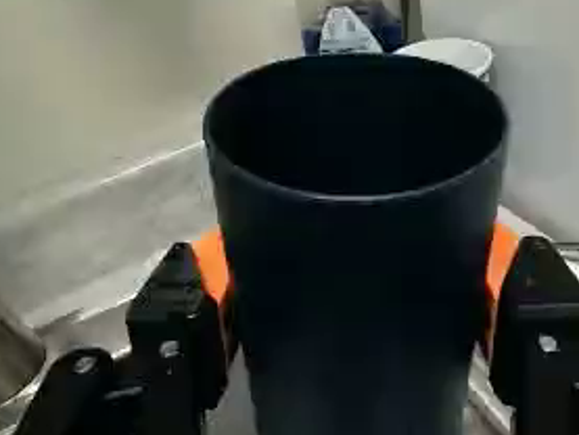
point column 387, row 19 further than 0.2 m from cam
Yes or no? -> Yes.
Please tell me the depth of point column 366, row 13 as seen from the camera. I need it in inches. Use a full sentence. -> The depth of point column 366, row 13 is 15.6 in.
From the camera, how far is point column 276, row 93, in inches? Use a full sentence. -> In camera coordinates, point column 276, row 93 has a depth of 6.2 in.
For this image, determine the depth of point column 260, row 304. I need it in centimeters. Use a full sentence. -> In camera coordinates, point column 260, row 304 has a depth of 11.2 cm.
